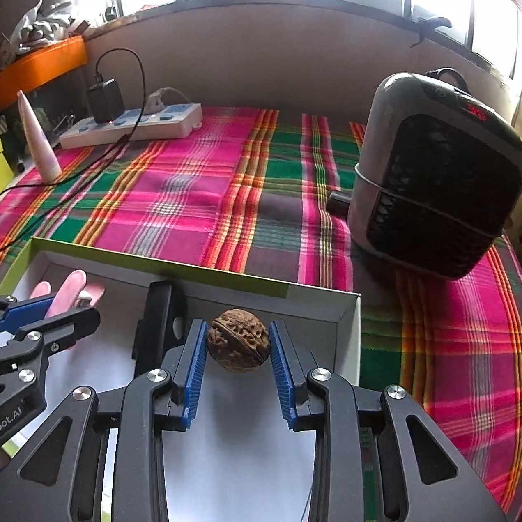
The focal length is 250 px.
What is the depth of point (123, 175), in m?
0.253
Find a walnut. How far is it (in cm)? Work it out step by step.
Pixel: (238, 341)
Endpoints: (219, 316), (257, 366)
Span in the image = √((257 - 219)² + (366 - 316)²) = 63 px
Real span ≈ 2.9 cm
Distance = focal length · real span / span in the image = 250 · 2.9 / 63 = 11.5 cm
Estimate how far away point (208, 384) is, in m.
0.127
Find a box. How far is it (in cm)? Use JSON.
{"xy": [238, 465], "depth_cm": 10.0}
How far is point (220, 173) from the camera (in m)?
0.243
